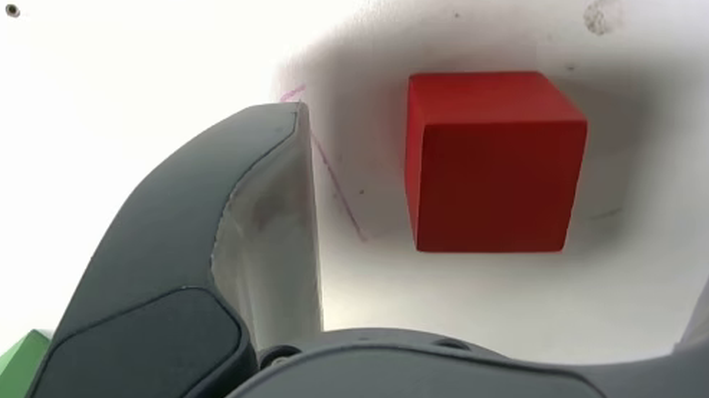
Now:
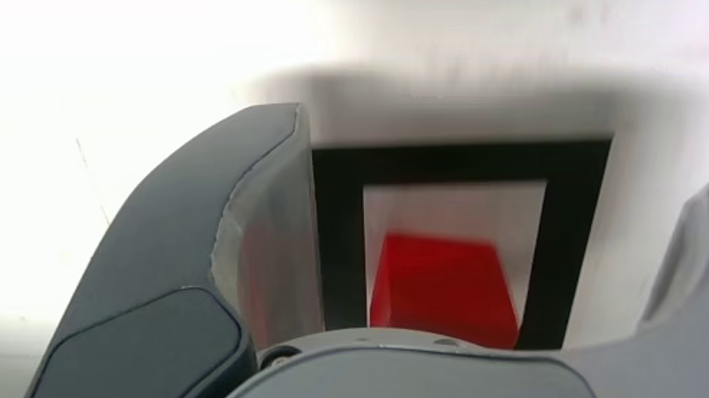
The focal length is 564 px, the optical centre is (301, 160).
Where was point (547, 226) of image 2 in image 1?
out of view
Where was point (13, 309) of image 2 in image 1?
out of view
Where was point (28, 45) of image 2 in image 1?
out of view
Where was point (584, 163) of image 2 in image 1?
out of view
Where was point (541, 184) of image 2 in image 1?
out of view
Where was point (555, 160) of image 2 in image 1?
out of view
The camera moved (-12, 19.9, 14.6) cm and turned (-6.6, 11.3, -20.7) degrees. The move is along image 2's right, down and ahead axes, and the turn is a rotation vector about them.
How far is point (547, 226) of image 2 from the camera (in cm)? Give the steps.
In image 1: out of view, so can't triangulate
Estimated depth ≈ 19.7 cm
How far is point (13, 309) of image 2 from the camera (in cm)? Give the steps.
In image 1: out of view, so can't triangulate
Estimated depth ≈ 24.3 cm
